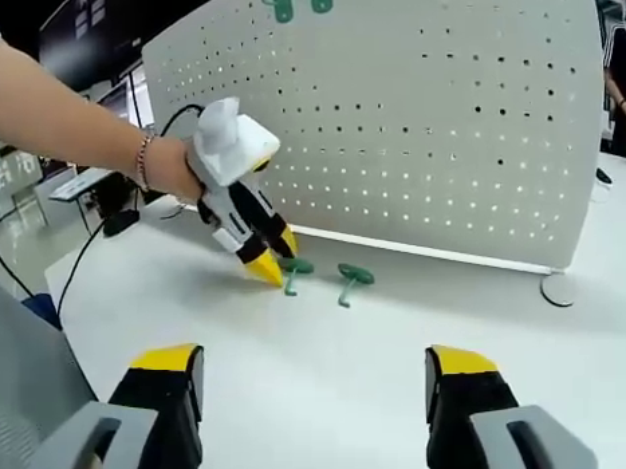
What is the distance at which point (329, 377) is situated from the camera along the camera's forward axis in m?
0.214

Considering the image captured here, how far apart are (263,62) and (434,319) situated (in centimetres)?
35.8

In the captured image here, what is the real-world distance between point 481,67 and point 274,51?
0.790 feet

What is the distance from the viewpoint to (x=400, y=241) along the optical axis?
347mm

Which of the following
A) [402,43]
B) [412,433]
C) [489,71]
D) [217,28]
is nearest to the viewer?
[412,433]

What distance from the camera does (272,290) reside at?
321 millimetres

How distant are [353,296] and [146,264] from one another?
327 mm

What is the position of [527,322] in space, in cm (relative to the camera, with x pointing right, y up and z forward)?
(21.1, -9.0, 21.1)

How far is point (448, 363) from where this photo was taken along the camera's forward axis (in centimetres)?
9.2

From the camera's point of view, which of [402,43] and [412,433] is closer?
[412,433]

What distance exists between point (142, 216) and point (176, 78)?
1.119 ft

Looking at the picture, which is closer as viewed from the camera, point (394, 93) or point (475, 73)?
point (475, 73)

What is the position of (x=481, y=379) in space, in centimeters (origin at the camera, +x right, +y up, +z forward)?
(5.8, -5.2, 7.7)

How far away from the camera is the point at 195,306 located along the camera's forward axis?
308mm

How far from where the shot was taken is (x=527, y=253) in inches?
10.25

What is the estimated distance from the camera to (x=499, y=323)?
222mm

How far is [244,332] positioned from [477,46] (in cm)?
36.1

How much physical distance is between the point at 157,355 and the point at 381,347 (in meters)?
0.193

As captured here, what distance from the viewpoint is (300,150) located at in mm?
355

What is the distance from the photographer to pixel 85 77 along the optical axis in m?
0.555

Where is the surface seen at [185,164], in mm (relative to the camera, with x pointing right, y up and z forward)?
(-130, 71, 263)

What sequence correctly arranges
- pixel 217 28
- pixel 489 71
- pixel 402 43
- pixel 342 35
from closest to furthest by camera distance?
pixel 489 71, pixel 402 43, pixel 342 35, pixel 217 28

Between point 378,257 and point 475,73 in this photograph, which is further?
point 378,257
